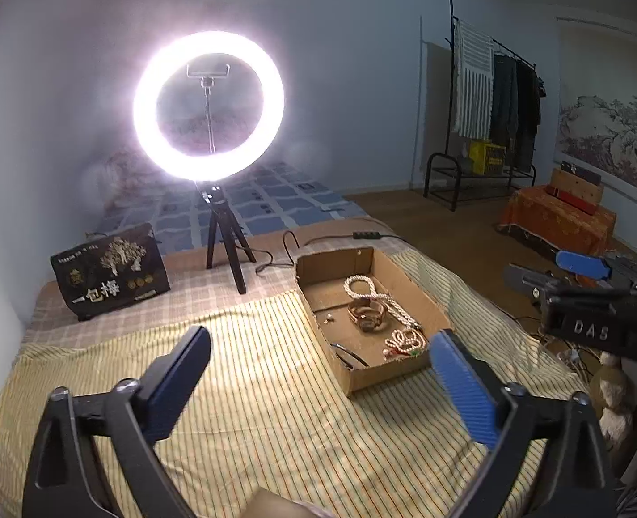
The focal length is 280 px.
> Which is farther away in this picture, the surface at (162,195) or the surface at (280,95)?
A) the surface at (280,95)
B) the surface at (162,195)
B)
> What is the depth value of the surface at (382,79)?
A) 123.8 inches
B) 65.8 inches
B)
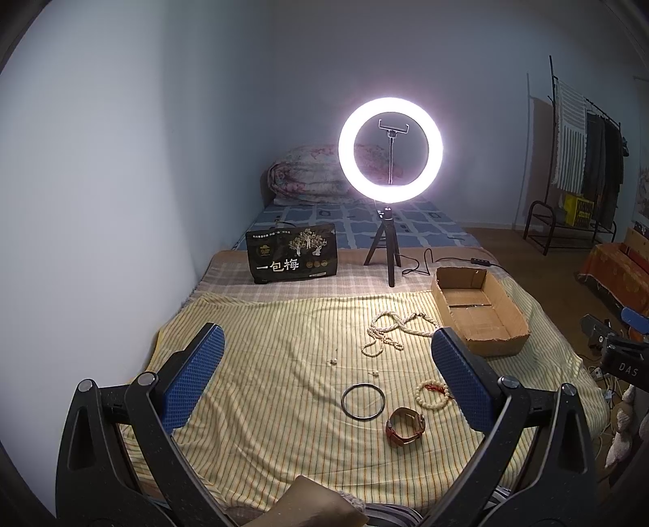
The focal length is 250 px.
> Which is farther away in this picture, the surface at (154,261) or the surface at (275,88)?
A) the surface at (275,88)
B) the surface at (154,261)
A)
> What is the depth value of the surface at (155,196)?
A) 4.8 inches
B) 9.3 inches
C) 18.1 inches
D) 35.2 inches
C)
